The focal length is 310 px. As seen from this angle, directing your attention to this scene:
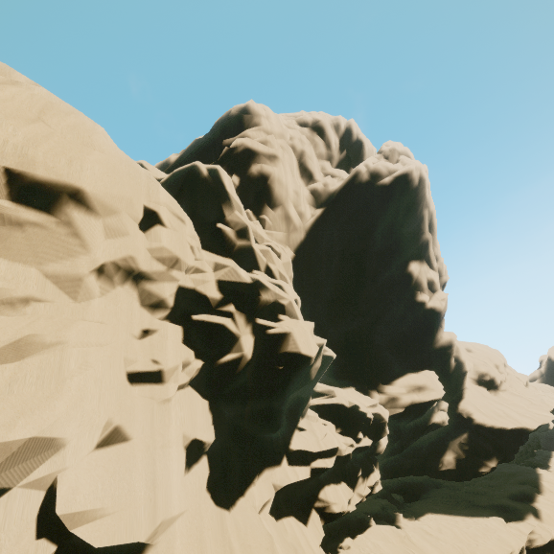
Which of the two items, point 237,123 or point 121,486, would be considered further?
point 237,123

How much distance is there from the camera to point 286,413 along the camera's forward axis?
1477 centimetres

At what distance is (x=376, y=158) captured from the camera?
2840cm

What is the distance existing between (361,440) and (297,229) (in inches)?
583

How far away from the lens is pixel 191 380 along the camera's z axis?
9.91 meters

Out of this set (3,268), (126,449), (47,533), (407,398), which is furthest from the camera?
(407,398)

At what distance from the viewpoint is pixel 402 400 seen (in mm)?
24256

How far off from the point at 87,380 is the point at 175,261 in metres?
5.05

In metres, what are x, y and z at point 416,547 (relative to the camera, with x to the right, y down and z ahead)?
(8.15, 15.80, 17.69)

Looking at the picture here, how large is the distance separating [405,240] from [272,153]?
50.6ft

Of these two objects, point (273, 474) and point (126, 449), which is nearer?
point (126, 449)

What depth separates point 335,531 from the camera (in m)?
17.7

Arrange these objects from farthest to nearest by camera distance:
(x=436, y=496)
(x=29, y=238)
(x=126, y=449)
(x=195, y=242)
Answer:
(x=436, y=496)
(x=195, y=242)
(x=126, y=449)
(x=29, y=238)

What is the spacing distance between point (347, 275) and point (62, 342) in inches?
913

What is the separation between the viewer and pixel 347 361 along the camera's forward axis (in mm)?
26704

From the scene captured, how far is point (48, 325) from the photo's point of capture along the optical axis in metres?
5.72

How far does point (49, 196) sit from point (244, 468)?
1087 cm

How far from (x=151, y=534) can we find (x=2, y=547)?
2939 mm

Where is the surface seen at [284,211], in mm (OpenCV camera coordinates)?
(529, -4757, 22317)

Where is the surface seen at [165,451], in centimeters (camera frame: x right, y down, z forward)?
(-281, 440, 761)

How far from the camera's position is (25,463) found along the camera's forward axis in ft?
15.1

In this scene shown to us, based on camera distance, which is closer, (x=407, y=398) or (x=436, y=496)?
(x=407, y=398)

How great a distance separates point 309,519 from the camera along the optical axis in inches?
550
